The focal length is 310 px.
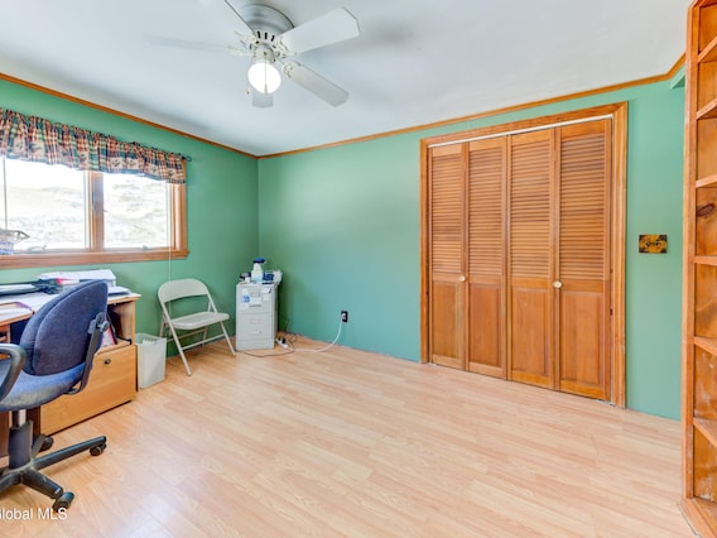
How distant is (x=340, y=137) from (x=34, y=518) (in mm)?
3333

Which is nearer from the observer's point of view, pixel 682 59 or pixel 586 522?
pixel 586 522

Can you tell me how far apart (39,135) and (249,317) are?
7.06ft

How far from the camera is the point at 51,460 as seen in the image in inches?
57.4

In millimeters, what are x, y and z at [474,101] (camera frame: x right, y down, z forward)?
(883, -1293, 2483)

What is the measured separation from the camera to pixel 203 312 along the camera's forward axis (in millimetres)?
3257

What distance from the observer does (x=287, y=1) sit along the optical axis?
4.66 feet

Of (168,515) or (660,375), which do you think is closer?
(168,515)

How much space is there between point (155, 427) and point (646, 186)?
11.6 feet

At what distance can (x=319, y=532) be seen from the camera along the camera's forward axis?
1.27 meters

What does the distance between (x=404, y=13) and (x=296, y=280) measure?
2.83 m

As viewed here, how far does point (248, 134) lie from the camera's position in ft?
10.2

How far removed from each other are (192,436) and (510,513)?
1.71m

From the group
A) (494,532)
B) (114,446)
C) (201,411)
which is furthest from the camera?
(201,411)

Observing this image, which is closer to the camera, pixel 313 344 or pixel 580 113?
pixel 580 113

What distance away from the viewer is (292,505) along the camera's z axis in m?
1.39

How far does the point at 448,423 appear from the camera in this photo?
206cm

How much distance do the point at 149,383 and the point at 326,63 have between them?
2.67 m

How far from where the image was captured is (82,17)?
149cm

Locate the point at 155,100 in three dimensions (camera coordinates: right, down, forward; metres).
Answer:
(-1.58, -1.31, 2.37)

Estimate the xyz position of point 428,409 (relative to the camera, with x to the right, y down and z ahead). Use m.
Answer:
(0.48, 0.98, 2.22)

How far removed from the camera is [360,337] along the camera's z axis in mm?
3385

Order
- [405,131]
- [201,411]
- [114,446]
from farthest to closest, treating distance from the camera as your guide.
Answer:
[405,131] > [201,411] > [114,446]
